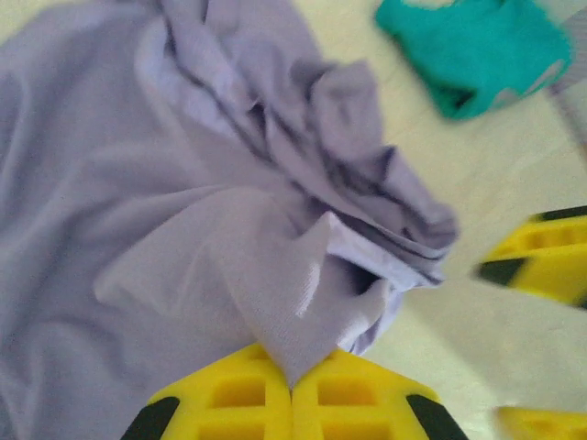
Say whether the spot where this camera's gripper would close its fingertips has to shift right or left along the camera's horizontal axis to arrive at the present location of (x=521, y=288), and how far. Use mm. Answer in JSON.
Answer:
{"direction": "right", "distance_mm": 119}

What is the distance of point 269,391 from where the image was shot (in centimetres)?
6.5

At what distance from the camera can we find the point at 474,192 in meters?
0.381

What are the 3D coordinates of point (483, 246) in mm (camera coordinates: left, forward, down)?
(-200, 365, 26)

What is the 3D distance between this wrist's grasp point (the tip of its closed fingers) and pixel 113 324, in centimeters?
14.1

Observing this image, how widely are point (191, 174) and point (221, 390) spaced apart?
0.174m

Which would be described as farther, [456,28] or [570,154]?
[570,154]

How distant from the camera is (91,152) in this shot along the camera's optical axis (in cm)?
21.4

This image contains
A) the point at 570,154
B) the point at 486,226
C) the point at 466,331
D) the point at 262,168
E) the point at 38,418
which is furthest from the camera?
the point at 570,154

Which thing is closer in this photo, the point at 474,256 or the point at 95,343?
the point at 95,343

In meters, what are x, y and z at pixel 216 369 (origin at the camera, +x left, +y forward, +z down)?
(0.014, 0.073, 0.030)

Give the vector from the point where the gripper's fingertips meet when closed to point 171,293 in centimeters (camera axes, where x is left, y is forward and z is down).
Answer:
(5.8, 8.3, 0.0)

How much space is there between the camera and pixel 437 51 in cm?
36.7

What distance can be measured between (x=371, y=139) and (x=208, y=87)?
0.440 ft

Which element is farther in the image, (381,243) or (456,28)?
(456,28)

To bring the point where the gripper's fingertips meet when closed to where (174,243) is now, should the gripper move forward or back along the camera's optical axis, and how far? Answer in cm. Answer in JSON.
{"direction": "forward", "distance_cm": 8.7}

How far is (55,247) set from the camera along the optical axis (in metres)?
0.196

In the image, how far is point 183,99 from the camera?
24.8 centimetres

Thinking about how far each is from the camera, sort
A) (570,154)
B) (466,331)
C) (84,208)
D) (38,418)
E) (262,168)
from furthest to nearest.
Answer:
(570,154), (466,331), (262,168), (84,208), (38,418)

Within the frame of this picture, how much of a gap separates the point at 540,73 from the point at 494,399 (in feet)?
1.205

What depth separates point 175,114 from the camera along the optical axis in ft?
0.788

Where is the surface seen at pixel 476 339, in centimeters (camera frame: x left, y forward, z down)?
(-17.4, 33.0, 11.0)

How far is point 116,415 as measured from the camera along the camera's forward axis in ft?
0.596

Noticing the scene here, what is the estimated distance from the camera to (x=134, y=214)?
0.207 m

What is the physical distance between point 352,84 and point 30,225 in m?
0.247

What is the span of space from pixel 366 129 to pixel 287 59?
85mm

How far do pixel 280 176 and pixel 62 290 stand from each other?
0.154 metres
